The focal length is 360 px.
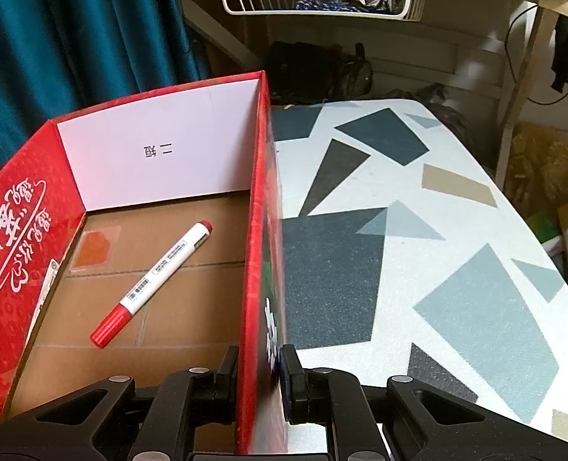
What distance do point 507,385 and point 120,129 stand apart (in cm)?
38.5

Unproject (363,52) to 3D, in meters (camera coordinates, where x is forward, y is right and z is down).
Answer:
(0.952, 0.233, -0.518)

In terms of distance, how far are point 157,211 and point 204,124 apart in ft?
0.341

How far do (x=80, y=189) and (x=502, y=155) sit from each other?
0.901m

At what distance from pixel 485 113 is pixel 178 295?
3.638ft

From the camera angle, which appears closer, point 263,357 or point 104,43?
point 263,357

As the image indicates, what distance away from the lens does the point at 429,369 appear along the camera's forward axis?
219 millimetres

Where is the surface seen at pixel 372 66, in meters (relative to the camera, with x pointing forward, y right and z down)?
(1.041, 0.280, -0.517)

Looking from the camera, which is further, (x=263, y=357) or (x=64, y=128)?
(x=64, y=128)

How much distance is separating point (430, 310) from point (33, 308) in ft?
1.067

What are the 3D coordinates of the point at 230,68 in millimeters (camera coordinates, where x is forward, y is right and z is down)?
(947, -141, -456)

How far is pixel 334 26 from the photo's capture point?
0.998 metres

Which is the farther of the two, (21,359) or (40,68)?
(40,68)

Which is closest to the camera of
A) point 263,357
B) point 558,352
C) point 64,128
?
point 263,357

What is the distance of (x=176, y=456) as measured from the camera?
0.053m

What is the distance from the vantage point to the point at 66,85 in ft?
1.599

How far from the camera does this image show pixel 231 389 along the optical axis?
0.090m

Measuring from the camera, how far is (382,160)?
40.8cm

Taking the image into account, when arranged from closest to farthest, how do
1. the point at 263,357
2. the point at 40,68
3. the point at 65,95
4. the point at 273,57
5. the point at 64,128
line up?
the point at 263,357
the point at 64,128
the point at 40,68
the point at 65,95
the point at 273,57

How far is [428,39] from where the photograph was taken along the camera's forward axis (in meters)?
0.921

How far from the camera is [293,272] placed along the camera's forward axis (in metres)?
0.293

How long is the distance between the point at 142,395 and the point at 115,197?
1.052 feet

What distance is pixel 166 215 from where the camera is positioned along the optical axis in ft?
1.155
